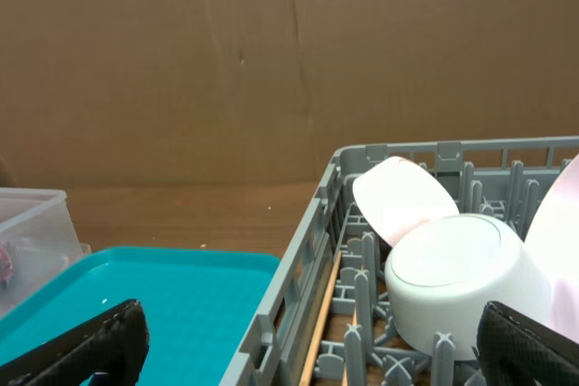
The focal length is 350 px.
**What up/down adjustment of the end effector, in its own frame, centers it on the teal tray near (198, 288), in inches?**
7.8 inches down

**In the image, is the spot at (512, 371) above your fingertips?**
no

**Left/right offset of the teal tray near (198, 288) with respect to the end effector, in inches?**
5.2 inches to the left

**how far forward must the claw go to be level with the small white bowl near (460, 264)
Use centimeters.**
roughly 11.3 centimeters

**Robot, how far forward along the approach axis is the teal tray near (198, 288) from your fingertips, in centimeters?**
roughly 24.5 centimeters

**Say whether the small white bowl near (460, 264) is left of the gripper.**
no

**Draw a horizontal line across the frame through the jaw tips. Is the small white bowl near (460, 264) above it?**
yes

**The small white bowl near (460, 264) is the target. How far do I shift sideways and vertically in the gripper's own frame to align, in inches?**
3.8 inches to the right, 2.5 inches down

